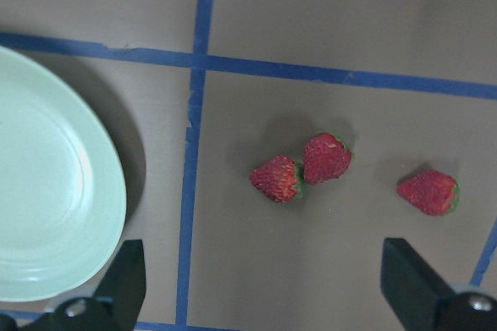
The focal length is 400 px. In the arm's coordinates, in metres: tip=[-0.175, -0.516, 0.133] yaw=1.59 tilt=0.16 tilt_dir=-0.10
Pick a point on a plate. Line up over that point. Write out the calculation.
Plate: at (41, 184)
Where the gripper would land: (256, 143)
Offset right in the image ≈ -0.157 m
Offset up in the image ≈ -0.028 m
Image right, in the arm's axes = (cos(yaw), sin(yaw)) = (cos(1.59), sin(1.59)) = (-0.019, 1.000)
Image up, in the arm's axes = (-sin(yaw), cos(yaw)) = (-1.000, -0.019)
Move = offset right × image right + offset up × image up = -0.157 × (-0.019, 1.000) + (-0.028) × (-1.000, -0.019) = (0.031, -0.156) m
Target = tip + move = (-0.175, -0.516) + (0.031, -0.156) = (-0.144, -0.672) m
Distance to move = √(0.031² + (-0.156)²) = 0.159 m
Already lined up (within 0.02 m)? 0.159 ≥ 0.02, so no
